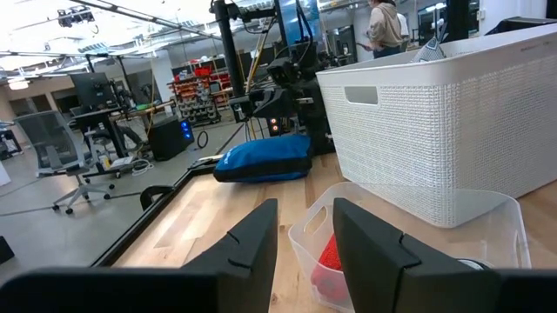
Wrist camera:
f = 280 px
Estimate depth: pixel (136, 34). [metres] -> Somewhere near 5.323 metres.
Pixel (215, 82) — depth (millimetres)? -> Roughly 5564 millimetres from the viewpoint.
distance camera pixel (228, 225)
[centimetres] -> I'd estimate 50.7 centimetres.
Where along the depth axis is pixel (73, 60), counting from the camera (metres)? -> Pixel (73, 60) sits about 5.184 metres away.
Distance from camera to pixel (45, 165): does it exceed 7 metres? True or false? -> False.
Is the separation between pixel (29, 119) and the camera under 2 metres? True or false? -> False.
